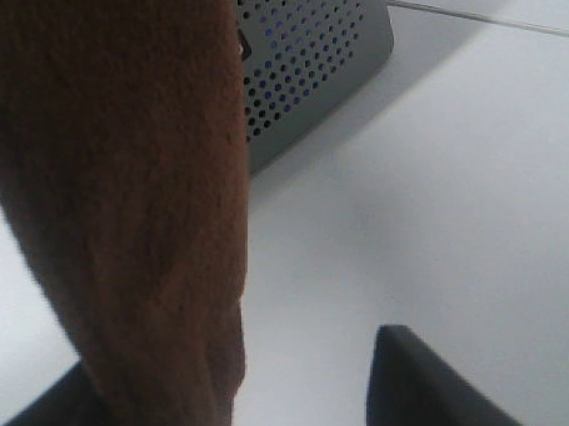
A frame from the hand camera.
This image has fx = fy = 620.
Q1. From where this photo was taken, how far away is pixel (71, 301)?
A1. 7.4 centimeters.

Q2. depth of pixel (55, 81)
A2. 6.3 centimeters.

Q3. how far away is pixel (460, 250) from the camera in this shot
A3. 31.4 centimeters.

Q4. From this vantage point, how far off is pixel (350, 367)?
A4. 29.3 centimeters.

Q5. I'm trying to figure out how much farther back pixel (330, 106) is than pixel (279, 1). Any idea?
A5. 5.8 centimeters.

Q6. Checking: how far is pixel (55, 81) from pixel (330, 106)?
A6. 35.5 centimeters.

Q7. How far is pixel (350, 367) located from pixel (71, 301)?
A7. 23.5 centimeters.

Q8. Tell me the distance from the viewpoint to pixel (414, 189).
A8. 34.7 centimeters.

